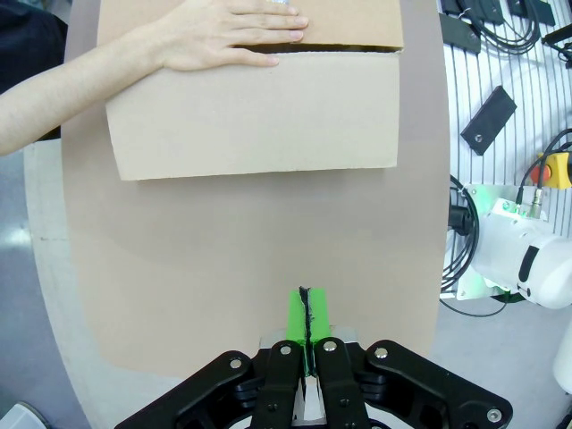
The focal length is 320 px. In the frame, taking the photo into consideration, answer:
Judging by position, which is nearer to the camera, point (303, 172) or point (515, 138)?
point (303, 172)

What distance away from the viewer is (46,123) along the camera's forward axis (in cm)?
27.1

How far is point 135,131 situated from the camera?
32.5 centimetres

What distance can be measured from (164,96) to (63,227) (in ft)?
4.79

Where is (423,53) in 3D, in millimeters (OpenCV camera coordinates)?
(198, -233, 387)

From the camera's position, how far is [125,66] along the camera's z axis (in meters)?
0.28

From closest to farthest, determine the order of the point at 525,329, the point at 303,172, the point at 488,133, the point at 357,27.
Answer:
the point at 357,27 < the point at 303,172 < the point at 488,133 < the point at 525,329

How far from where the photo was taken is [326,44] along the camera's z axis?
30.8 cm

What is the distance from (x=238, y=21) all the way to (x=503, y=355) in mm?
1733

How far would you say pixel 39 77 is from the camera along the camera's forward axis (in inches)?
9.91

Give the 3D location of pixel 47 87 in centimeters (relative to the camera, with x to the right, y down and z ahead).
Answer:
(-24.4, -13.5, 25.2)

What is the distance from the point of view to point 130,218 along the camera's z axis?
444 mm

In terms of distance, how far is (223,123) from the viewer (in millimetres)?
320

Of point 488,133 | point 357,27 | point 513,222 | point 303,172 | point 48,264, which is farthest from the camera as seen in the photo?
point 48,264

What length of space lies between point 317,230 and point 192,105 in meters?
0.23

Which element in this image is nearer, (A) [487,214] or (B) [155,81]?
(B) [155,81]

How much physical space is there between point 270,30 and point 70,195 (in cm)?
39.1

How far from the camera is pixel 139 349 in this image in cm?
48.8

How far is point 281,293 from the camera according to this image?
45.7cm

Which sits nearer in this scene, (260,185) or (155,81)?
(155,81)

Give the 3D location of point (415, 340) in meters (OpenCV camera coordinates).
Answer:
(0.213, 0.199, 0.466)

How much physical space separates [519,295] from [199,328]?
0.64 meters

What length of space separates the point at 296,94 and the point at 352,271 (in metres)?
0.26
